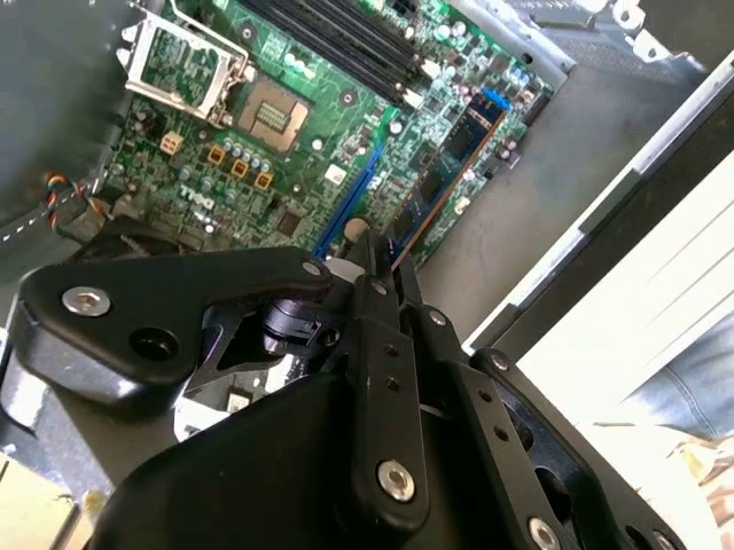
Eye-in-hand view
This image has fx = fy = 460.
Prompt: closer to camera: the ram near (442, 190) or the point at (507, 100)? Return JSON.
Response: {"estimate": "ram near (442, 190)"}

